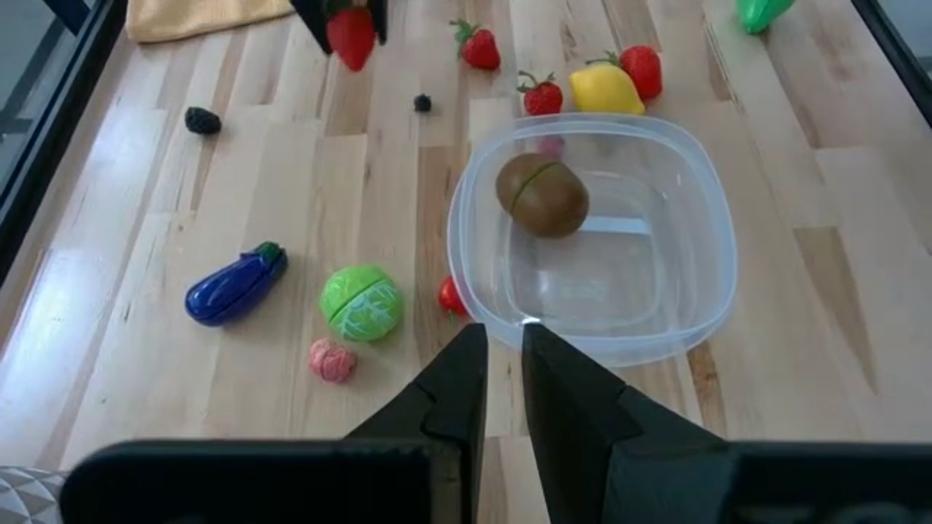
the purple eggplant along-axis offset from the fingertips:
0.191 metres
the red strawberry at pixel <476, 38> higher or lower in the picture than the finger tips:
Higher
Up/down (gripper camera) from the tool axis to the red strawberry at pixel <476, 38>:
Up
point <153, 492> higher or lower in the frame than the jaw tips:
Lower
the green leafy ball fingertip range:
0.198 metres
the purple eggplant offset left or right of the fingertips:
Left 0.171 metres
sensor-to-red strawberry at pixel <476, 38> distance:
0.408 metres
